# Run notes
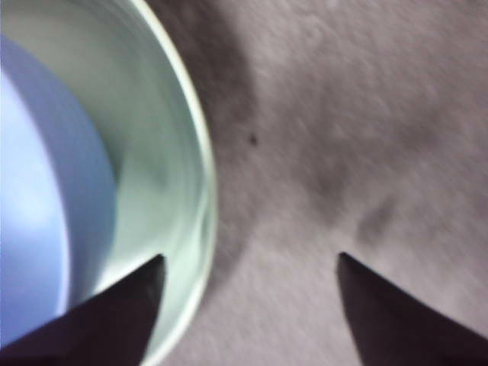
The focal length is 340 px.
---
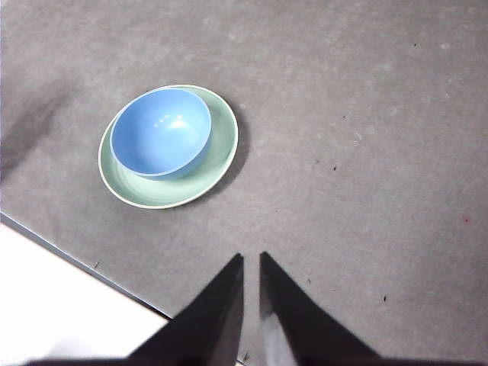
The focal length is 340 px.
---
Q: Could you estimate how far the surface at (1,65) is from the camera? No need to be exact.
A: From the viewpoint of this photo, the surface at (1,65) is 634 mm away.
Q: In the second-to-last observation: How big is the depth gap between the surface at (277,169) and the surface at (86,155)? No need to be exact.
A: The extra depth of the surface at (277,169) over the surface at (86,155) is 27 mm.
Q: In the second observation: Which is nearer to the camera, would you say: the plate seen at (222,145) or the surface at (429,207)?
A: Between the plate seen at (222,145) and the surface at (429,207), the one that comes first in depth is the surface at (429,207).
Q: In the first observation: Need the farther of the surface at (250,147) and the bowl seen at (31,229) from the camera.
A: Of the surface at (250,147) and the bowl seen at (31,229), the one sitting further away is the bowl seen at (31,229).
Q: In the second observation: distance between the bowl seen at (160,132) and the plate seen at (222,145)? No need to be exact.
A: From the bowl seen at (160,132) to the plate seen at (222,145) it is 93 mm.
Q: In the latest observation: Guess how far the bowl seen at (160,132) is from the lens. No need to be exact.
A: The distance between the camera and the bowl seen at (160,132) comes out to 492 mm.
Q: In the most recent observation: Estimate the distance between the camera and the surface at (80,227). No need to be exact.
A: Measured from the camera, the surface at (80,227) is 466 mm away.
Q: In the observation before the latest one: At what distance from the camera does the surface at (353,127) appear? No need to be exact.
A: The range from the camera to the surface at (353,127) is 128 mm.
